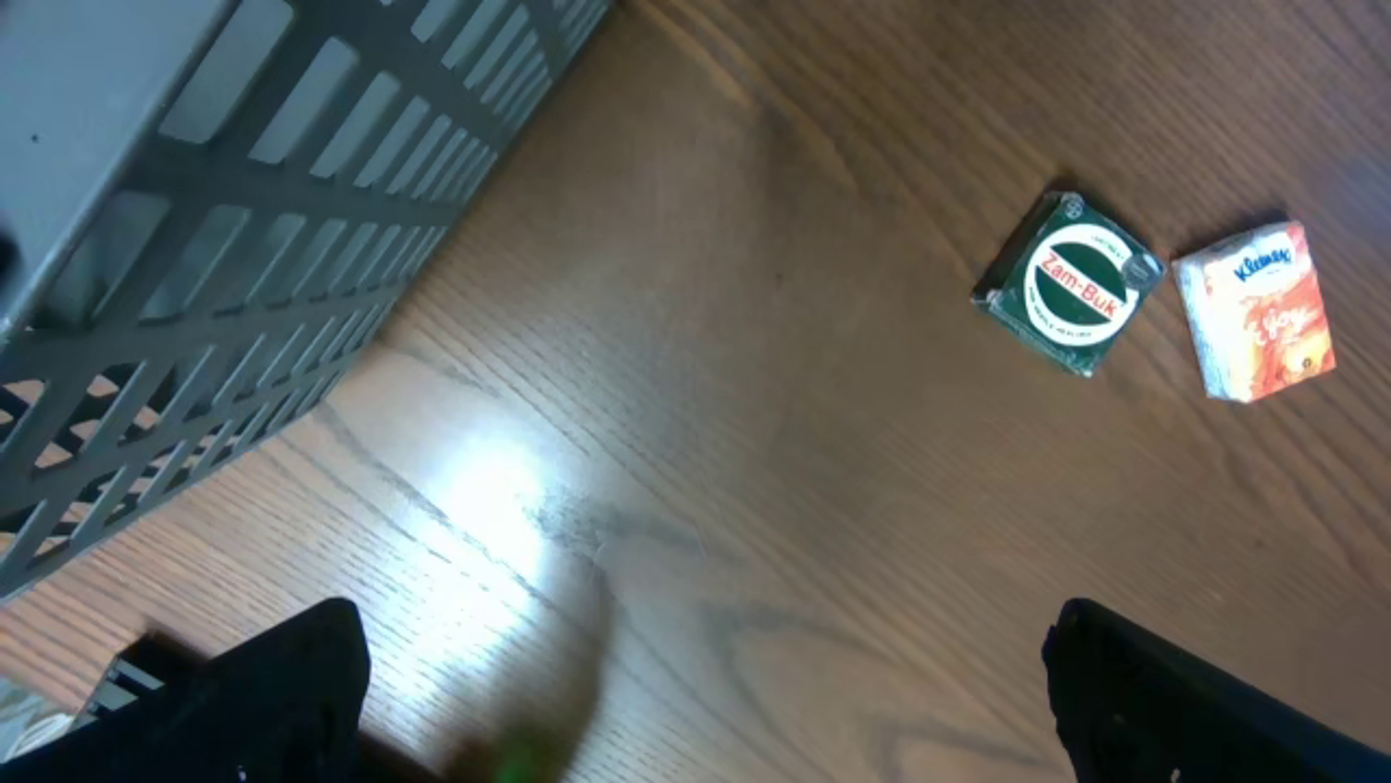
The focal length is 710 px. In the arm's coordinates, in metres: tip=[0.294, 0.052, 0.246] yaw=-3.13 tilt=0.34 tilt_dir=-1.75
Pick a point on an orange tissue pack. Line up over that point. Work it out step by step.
Orange tissue pack: at (1248, 281)
Going straight down, the gripper lands at: (663, 397)
Error right in the picture ≈ 0.267 m
Error up in the picture ≈ 0.059 m
Picture right, in the arm's axes = (cos(yaw), sin(yaw)) = (cos(-3.13), sin(-3.13)) = (-1.000, -0.012)
Picture up, in the arm's axes = (-sin(yaw), cos(yaw)) = (0.012, -1.000)
Move = error right × picture right + error up × picture up = 0.267 × (-1.000, -0.012) + 0.059 × (0.012, -1.000) = (-0.266, -0.062) m
Goal = tip + move = (0.294, 0.052) + (-0.266, -0.062) = (0.028, -0.010) m
Length of the move = √((-0.266)² + (-0.062)²) = 0.273 m
Lined up before the move (within 0.02 m)? 0.273 ≥ 0.02, so no
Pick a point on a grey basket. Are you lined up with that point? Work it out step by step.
Grey basket: at (233, 205)
Going straight down, the gripper lands at: (663, 397)
Error right in the picture ≈ -0.086 m
Error up in the picture ≈ 0.064 m
Picture right, in the arm's axes = (cos(yaw), sin(yaw)) = (cos(-3.13), sin(-3.13)) = (-1.000, -0.012)
Picture up, in the arm's axes = (-sin(yaw), cos(yaw)) = (0.012, -1.000)
Move = error right × picture right + error up × picture up = -0.086 × (-1.000, -0.012) + 0.064 × (0.012, -1.000) = (0.087, -0.063) m
Goal = tip + move = (0.294, 0.052) + (0.087, -0.063) = (0.381, -0.011) m
Length of the move = √(0.087² + (-0.063)²) = 0.107 m
Lined up (within 0.02 m)? 0.107 ≥ 0.02, so no
